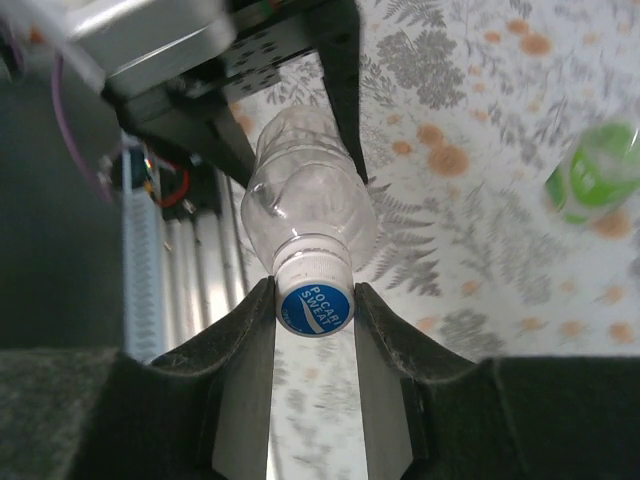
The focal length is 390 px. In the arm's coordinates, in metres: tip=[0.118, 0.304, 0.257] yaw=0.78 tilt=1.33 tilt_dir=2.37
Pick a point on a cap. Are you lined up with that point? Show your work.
Cap: pixel (313, 300)
Where the gripper would land if lowered vertically: (317, 289)
Gap right in the picture ≈ 0.000 m
Gap up in the picture ≈ -0.008 m
Picture right, in the arm's axes = (cos(yaw), sin(yaw)) = (cos(0.78), sin(0.78)) = (0.711, 0.703)
Picture up, in the arm's axes = (-sin(yaw), cos(yaw)) = (-0.703, 0.711)
Move = gap right × picture right + gap up × picture up = 0.000 × (0.711, 0.703) + (-0.008) × (-0.703, 0.711) = (0.006, -0.006) m
Target = tip + move = (0.118, 0.304) + (0.006, -0.006) = (0.124, 0.298) m
Length of the move = √(0.006² + (-0.006)²) = 0.008 m
Lined up (within 0.02 m)? 0.008 < 0.02, so yes
